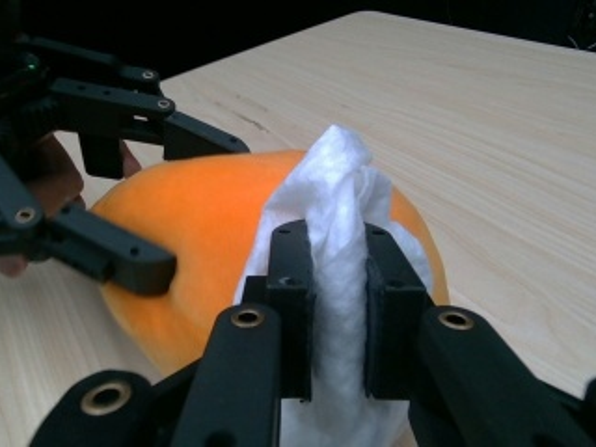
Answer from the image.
The bunched white wipe at (338, 196) appears at a camera distance of four inches.
The fruit at (190, 224) appears at a camera distance of four inches.
The spot at pixel (554, 351) appears at a camera distance of seven inches.
The spot at pixel (244, 306) appears at a camera distance of three inches.
The spot at pixel (347, 367) appears at a camera distance of three inches.
